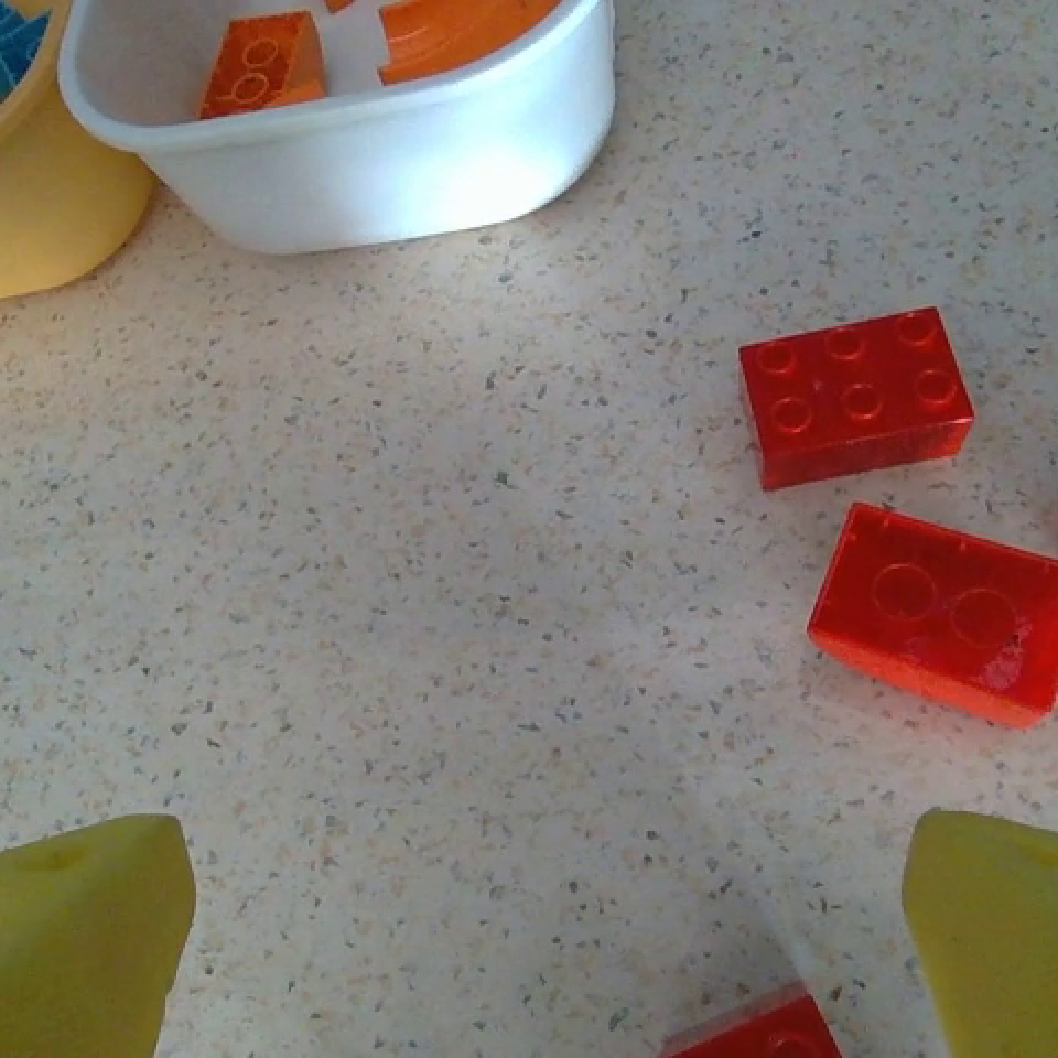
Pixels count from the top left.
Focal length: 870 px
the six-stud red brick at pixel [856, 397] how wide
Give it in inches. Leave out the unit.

1.9

